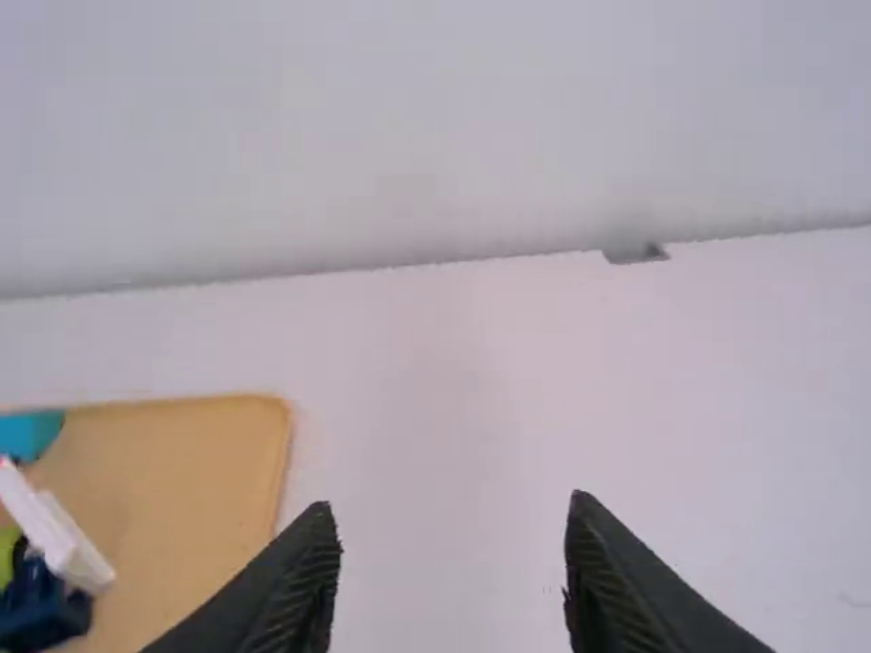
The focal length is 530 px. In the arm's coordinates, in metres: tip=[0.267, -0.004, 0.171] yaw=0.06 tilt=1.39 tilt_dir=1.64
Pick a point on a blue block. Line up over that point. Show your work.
Blue block: pixel (25, 434)
Going straight down, the gripper lands: below the image
Gap right in the image ~ -0.307 m
Gap up in the image ~ 0.202 m
Image right, in the arm's axes = (cos(yaw), sin(yaw)) = (cos(0.06), sin(0.06)) = (0.998, 0.060)
Image up, in the arm's axes = (-sin(yaw), cos(yaw)) = (-0.060, 0.998)
Move = gap right * image right + gap up * image up = -0.307 * (0.998, 0.060) + 0.202 * (-0.060, 0.998) = (-0.319, 0.183) m
Goal = tip + move = (0.267, -0.004) + (-0.319, 0.183) = (-0.052, 0.179) m
Length of the move = sqrt((-0.319)**2 + 0.183**2) = 0.368 m
Lined up before moving (within 0.02 m)? 0.368 >= 0.02, so no
